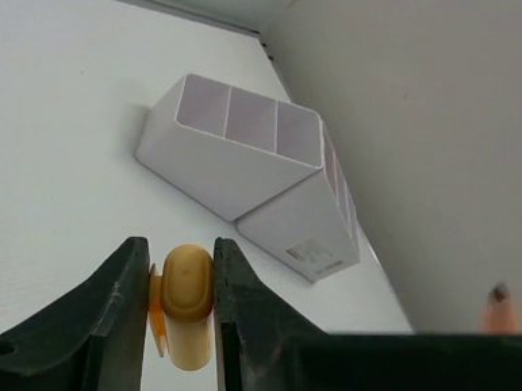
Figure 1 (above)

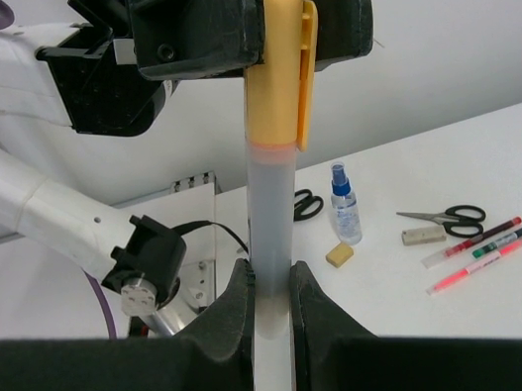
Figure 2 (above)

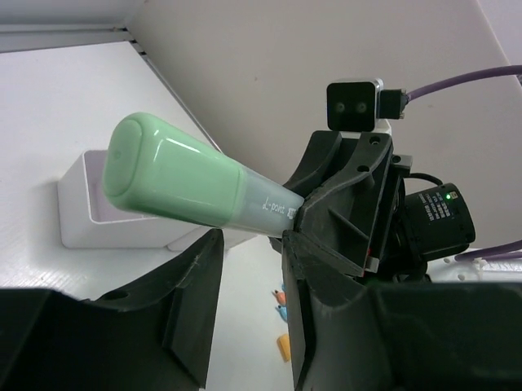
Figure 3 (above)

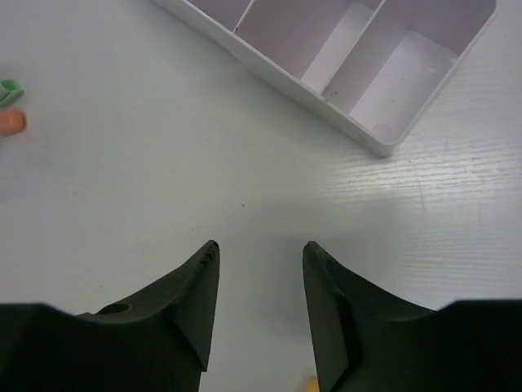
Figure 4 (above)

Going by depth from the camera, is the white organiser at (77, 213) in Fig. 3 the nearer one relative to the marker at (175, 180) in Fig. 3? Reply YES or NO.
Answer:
NO
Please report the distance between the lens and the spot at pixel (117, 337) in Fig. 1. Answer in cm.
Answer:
Roughly 9.6 cm.
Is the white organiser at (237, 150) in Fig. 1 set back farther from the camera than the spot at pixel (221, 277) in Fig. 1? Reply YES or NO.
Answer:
YES
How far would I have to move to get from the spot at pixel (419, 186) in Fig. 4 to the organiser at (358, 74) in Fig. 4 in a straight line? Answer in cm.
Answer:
Roughly 9.4 cm.
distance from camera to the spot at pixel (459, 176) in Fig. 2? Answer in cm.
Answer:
Its depth is about 57.5 cm.
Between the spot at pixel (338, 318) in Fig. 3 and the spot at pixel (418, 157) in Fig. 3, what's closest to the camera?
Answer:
The spot at pixel (338, 318) in Fig. 3.
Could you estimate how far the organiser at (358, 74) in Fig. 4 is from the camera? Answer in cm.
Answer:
20.5 cm, roughly.
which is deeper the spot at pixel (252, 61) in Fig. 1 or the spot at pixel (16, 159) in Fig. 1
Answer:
The spot at pixel (252, 61) in Fig. 1 is the farther one.
